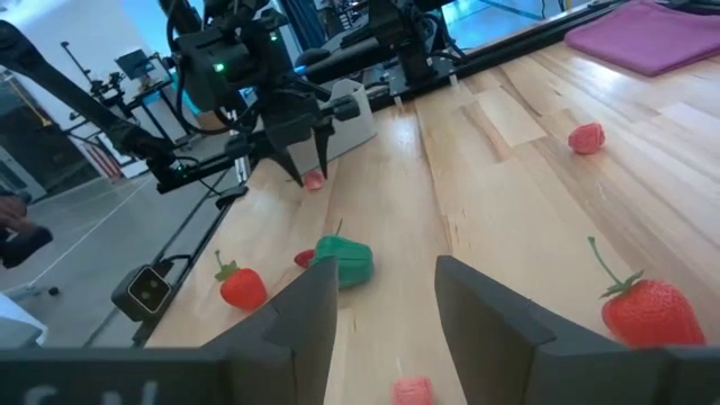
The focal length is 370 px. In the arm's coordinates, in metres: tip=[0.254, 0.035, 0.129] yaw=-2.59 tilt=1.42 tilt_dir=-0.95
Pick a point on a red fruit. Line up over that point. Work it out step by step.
Red fruit: at (243, 293)
Spot straight below the gripper: below the picture
Offset right in the picture ≈ -0.185 m
Offset up in the picture ≈ 0.177 m
Picture right, in the arm's axes = (cos(yaw), sin(yaw)) = (cos(-2.59), sin(-2.59)) = (-0.852, -0.524)
Picture up, in the arm's axes = (-sin(yaw), cos(yaw)) = (0.524, -0.852)
Move = offset right × picture right + offset up × picture up = -0.185 × (-0.852, -0.524) + 0.177 × (0.524, -0.852) = (0.250, -0.054) m
Target = tip + move = (0.254, 0.035) + (0.250, -0.054) = (0.504, -0.019) m
Distance to move = √(0.250² + (-0.054)²) = 0.256 m
Lined up already (within 0.02 m)? 0.256 ≥ 0.02, so no
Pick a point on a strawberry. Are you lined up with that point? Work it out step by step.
Strawberry: at (648, 315)
Spot straight below the gripper: below the picture
Offset right in the picture ≈ 0.095 m
Offset up in the picture ≈ 0.042 m
Picture right, in the arm's axes = (cos(yaw), sin(yaw)) = (cos(-2.59), sin(-2.59)) = (-0.852, -0.524)
Picture up, in the arm's axes = (-sin(yaw), cos(yaw)) = (0.524, -0.852)
Move = offset right × picture right + offset up × picture up = 0.095 × (-0.852, -0.524) + 0.042 × (0.524, -0.852) = (-0.059, -0.086) m
Target = tip + move = (0.254, 0.035) + (-0.059, -0.086) = (0.195, -0.051) m
Distance to move = √((-0.059)² + (-0.086)²) = 0.104 m
Lined up (within 0.02 m)? 0.104 ≥ 0.02, so no
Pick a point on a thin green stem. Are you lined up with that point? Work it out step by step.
Thin green stem: at (591, 237)
Spot straight below the gripper: below the picture
Offset right in the picture ≈ 0.115 m
Offset up in the picture ≈ 0.138 m
Picture right, in the arm's axes = (cos(yaw), sin(yaw)) = (cos(-2.59), sin(-2.59)) = (-0.852, -0.524)
Picture up, in the arm's axes = (-sin(yaw), cos(yaw)) = (0.524, -0.852)
Move = offset right × picture right + offset up × picture up = 0.115 × (-0.852, -0.524) + 0.138 × (0.524, -0.852) = (-0.026, -0.178) m
Target = tip + move = (0.254, 0.035) + (-0.026, -0.178) = (0.228, -0.143) m
Distance to move = √((-0.026)² + (-0.178)²) = 0.180 m
Lined up (within 0.02 m)? 0.180 ≥ 0.02, so no
